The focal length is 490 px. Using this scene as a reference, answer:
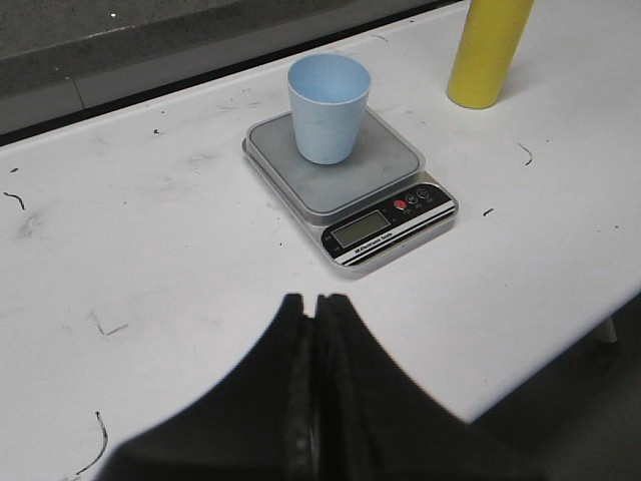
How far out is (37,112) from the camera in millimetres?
541

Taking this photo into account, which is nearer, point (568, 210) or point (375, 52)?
point (568, 210)

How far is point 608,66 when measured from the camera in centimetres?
68.2

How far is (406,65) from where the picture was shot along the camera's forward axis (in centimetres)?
66.8

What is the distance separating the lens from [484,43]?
0.55 metres

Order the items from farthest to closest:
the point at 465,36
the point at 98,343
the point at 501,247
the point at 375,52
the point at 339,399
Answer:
the point at 375,52, the point at 465,36, the point at 501,247, the point at 98,343, the point at 339,399

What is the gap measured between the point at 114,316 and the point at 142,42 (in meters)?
0.30

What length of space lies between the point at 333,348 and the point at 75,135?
541mm

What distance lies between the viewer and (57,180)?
50.4cm

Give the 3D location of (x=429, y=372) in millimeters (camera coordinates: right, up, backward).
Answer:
(84, -120, -385)

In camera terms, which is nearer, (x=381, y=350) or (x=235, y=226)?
(x=381, y=350)

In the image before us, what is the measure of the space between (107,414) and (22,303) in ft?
0.43

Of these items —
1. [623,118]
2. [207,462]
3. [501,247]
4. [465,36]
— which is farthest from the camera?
[623,118]

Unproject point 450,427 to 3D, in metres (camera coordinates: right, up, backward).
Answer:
(0.017, -0.028, -0.066)

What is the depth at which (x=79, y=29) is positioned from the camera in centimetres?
51.4

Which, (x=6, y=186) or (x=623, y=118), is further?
(x=623, y=118)

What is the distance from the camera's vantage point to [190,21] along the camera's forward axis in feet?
1.81

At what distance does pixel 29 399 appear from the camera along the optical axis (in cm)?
36.1

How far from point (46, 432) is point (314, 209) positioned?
262mm

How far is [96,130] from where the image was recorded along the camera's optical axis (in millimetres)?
556

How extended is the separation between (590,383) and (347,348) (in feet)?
3.77

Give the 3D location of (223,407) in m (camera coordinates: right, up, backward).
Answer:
(-0.014, -0.027, -0.069)

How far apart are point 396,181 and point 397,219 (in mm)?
39
